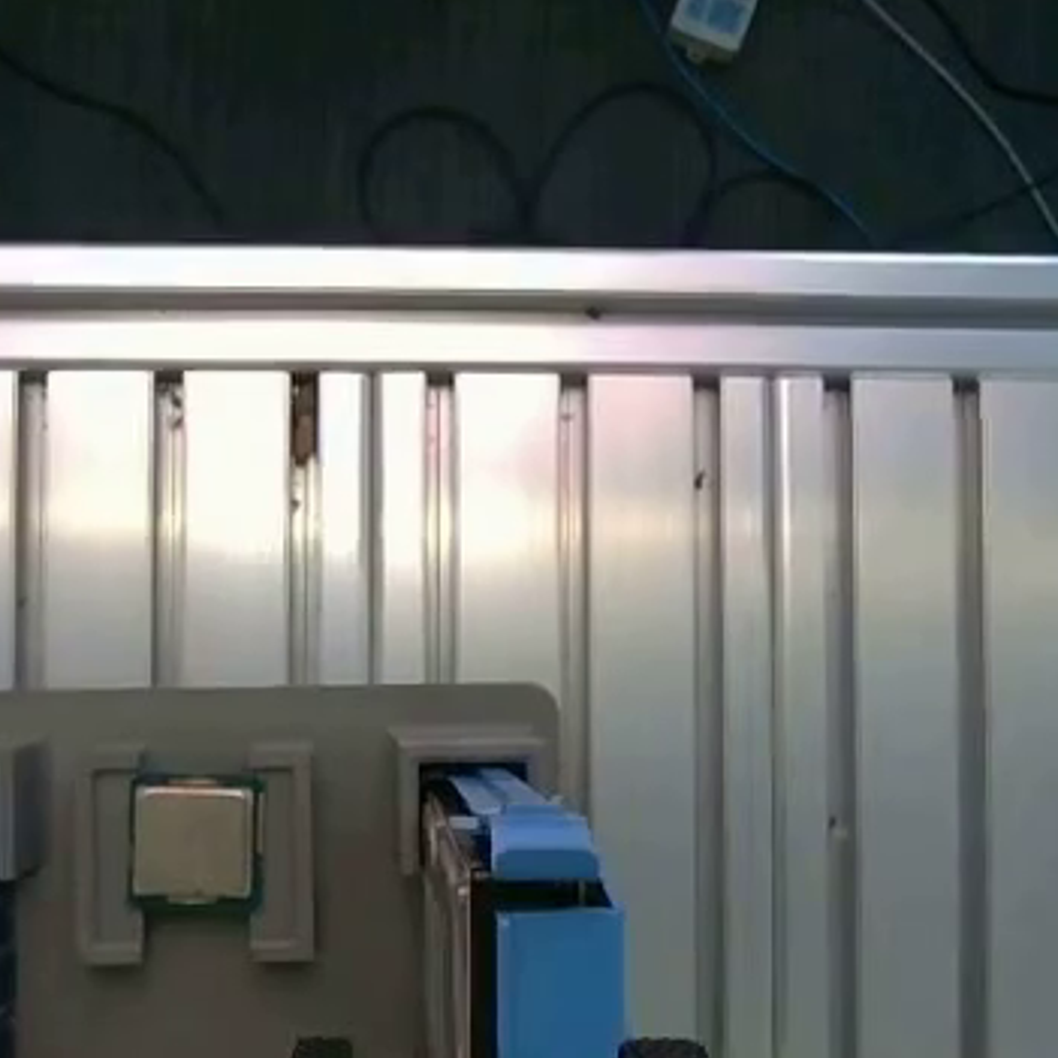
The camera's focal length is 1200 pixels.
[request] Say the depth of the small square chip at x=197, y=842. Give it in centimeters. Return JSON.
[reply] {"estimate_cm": 32.5}
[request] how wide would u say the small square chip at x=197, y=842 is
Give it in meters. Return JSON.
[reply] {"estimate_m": 0.033}
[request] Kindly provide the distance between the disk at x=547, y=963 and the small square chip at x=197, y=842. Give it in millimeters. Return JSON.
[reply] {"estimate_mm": 157}
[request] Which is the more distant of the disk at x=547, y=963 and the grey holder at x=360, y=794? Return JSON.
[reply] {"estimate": "grey holder"}
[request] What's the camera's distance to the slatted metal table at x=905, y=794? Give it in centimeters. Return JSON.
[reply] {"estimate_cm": 35.4}
